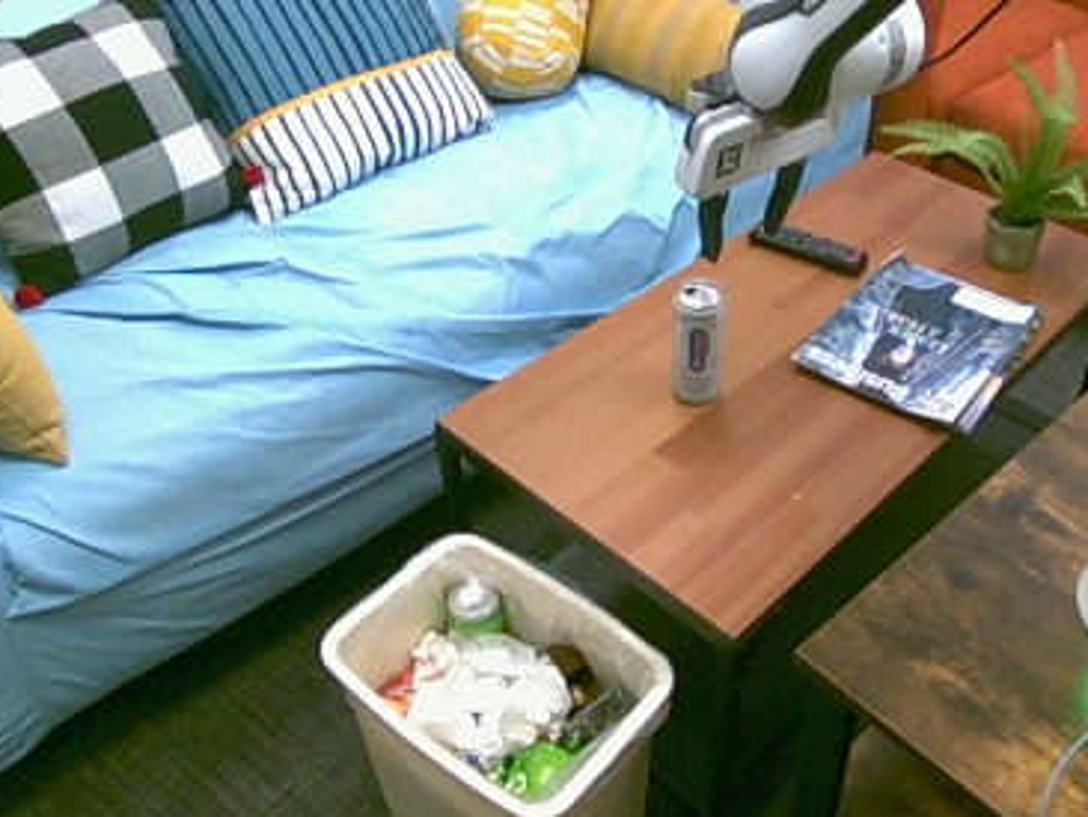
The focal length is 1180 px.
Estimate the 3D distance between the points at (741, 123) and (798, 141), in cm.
9.8
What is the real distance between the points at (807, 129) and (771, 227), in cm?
12.7
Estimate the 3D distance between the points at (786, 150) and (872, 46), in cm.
21.5
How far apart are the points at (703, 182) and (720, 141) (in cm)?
4.3
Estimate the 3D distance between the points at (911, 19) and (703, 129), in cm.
20.7
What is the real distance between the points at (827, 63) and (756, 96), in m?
0.066
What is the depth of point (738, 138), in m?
1.088
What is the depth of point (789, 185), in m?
1.203
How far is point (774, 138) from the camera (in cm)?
112.8
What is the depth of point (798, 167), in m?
1.197
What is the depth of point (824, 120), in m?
1.170
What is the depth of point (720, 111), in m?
1.074
